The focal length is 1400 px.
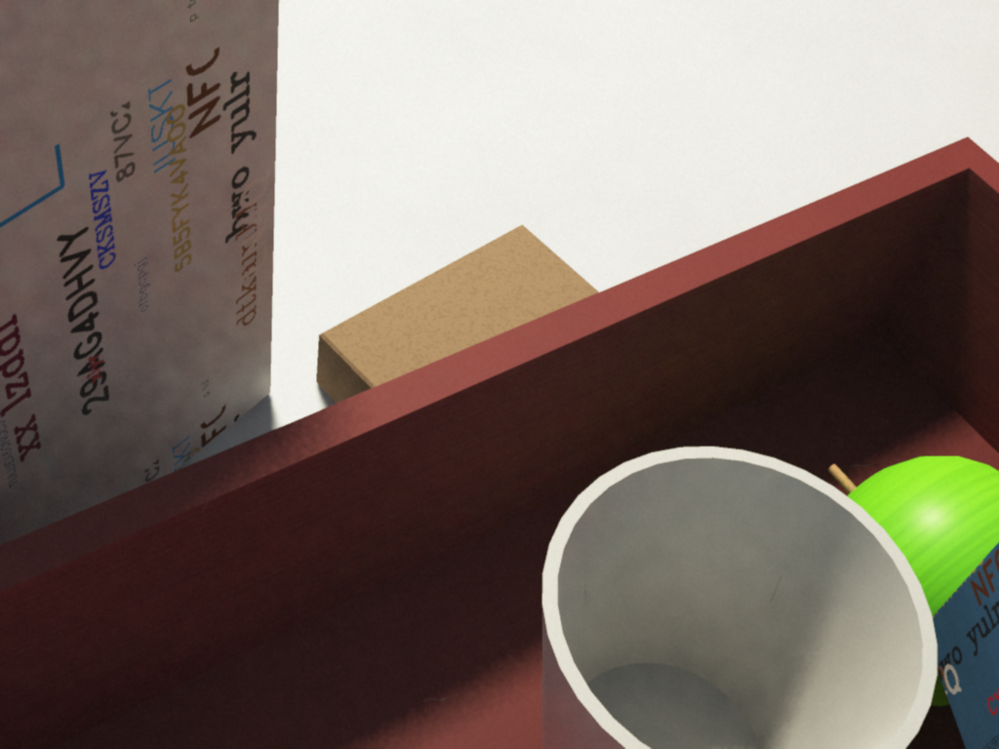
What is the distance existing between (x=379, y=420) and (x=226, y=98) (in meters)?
0.077

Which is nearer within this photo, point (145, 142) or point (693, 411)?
point (145, 142)

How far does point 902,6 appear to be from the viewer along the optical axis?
1.873 feet

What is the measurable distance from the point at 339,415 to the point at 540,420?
0.205ft

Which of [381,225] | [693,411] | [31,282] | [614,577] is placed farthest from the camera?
[381,225]

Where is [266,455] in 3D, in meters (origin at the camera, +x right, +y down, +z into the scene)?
(-0.049, 0.017, 0.296)

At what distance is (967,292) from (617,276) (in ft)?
0.352

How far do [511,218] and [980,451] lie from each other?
164 millimetres

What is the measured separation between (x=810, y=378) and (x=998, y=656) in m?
0.153

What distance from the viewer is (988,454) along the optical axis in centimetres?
42.0

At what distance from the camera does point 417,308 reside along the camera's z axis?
39.9 cm

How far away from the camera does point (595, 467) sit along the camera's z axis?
389 mm

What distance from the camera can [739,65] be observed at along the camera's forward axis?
53.0 cm

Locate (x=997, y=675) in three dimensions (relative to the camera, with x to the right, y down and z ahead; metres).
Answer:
(0.102, 0.062, 0.287)

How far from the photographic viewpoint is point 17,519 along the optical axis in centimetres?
32.6

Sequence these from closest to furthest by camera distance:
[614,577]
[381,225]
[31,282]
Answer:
[31,282], [614,577], [381,225]

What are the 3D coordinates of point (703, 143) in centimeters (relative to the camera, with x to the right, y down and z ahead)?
(7.3, -8.2, 49.8)

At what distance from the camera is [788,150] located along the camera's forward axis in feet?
1.647

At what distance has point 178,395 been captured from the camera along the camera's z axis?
0.356m

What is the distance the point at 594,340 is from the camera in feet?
1.097

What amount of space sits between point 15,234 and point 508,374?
0.112 meters

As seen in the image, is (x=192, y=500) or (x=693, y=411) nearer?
(x=192, y=500)

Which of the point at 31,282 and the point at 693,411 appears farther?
the point at 693,411
